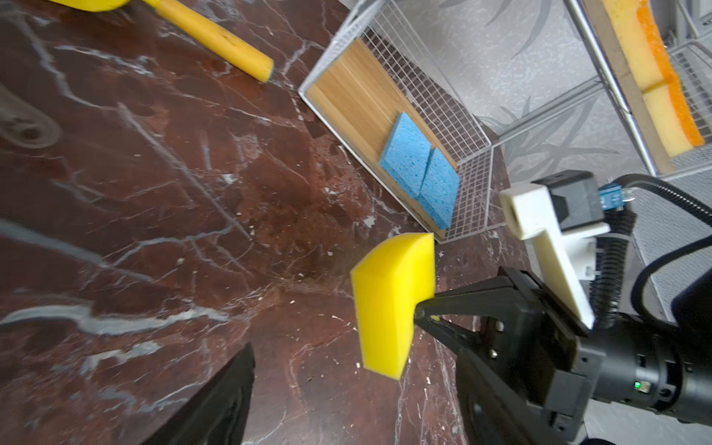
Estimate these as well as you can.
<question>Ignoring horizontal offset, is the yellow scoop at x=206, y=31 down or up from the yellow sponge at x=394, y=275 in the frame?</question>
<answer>Up.</answer>
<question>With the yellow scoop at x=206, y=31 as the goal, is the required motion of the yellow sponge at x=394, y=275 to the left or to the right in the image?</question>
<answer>Left.</answer>
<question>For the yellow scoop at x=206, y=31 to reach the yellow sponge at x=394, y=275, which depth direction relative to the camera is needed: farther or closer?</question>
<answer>Closer.</answer>
